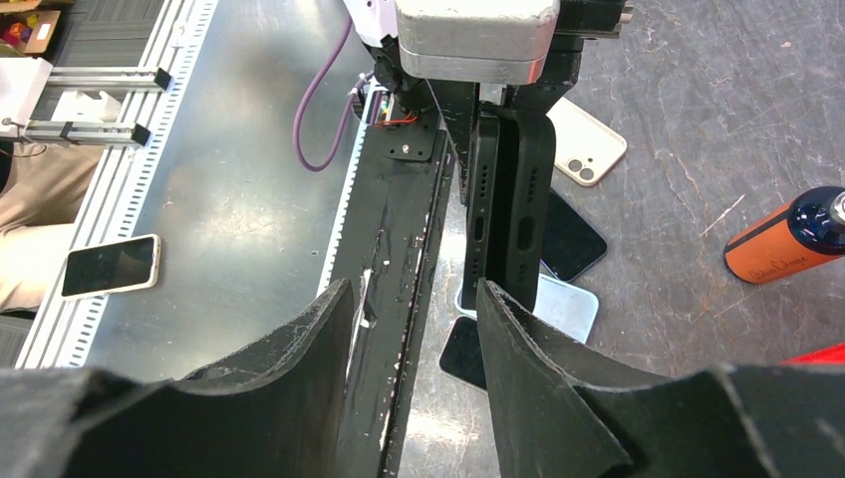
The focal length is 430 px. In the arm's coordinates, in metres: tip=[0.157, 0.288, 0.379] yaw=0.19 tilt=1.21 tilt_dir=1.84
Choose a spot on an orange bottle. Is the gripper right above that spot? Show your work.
Orange bottle: pixel (793, 241)
Spot straight below the gripper: (485, 353)
Offset right in the picture ≈ 0.260 m
Offset up in the picture ≈ 0.074 m
Picture right, in the arm's axes = (cos(yaw), sin(yaw)) = (cos(0.19), sin(0.19)) = (0.982, 0.189)
Picture up, in the arm's axes = (-sin(yaw), cos(yaw)) = (-0.189, 0.982)
Move = offset right × picture right + offset up × picture up = 0.260 × (0.982, 0.189) + 0.074 × (-0.189, 0.982) = (0.241, 0.122) m
Goal = tip + move = (0.157, 0.288) + (0.241, 0.122) = (0.398, 0.410) m
Length of the move = √(0.241² + 0.122²) = 0.270 m
Lined up (within 0.02 m)? 0.270 ≥ 0.02, so no
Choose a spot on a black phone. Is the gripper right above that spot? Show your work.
Black phone: pixel (573, 243)
Spot straight below the gripper: (485, 353)
Offset right in the picture ≈ 0.109 m
Offset up in the picture ≈ 0.120 m
Picture right, in the arm's axes = (cos(yaw), sin(yaw)) = (cos(0.19), sin(0.19)) = (0.982, 0.189)
Picture up, in the arm's axes = (-sin(yaw), cos(yaw)) = (-0.189, 0.982)
Move = offset right × picture right + offset up × picture up = 0.109 × (0.982, 0.189) + 0.120 × (-0.189, 0.982) = (0.084, 0.138) m
Goal = tip + move = (0.157, 0.288) + (0.084, 0.138) = (0.241, 0.426) m
Length of the move = √(0.084² + 0.138²) = 0.162 m
Lined up (within 0.02 m)? 0.162 ≥ 0.02, so no
